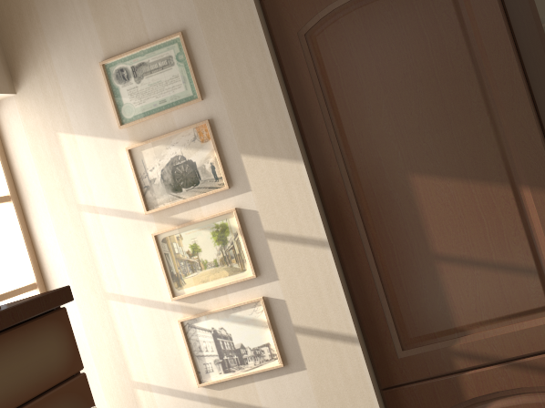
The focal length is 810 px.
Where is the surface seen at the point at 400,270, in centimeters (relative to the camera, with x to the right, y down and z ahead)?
(34, 18, 215)

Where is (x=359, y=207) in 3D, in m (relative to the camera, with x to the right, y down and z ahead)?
(0.24, 0.01, 2.18)

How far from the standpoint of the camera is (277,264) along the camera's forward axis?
2.22m

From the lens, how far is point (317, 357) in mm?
2212

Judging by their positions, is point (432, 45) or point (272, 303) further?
point (272, 303)

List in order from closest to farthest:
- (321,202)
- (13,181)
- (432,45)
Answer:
1. (432,45)
2. (321,202)
3. (13,181)

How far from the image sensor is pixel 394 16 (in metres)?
2.09

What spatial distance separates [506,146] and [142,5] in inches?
42.1

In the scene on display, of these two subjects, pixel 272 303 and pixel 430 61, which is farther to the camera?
pixel 272 303

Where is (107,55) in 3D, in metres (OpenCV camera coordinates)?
(-0.47, -0.42, 2.31)

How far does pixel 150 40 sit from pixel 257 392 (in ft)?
3.36

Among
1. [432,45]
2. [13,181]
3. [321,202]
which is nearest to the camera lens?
[432,45]

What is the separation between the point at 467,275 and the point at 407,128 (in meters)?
0.41

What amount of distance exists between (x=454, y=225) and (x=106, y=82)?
3.45 feet

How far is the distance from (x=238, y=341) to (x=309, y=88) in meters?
0.73

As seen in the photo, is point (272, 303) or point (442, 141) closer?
point (442, 141)

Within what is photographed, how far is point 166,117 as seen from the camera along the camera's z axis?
2.27 metres

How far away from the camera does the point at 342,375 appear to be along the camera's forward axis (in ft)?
7.20

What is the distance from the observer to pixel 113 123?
2.33 m

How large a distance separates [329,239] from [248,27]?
614 mm

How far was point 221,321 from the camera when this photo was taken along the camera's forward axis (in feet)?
7.50

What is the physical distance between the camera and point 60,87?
237cm

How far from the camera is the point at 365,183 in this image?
216 centimetres
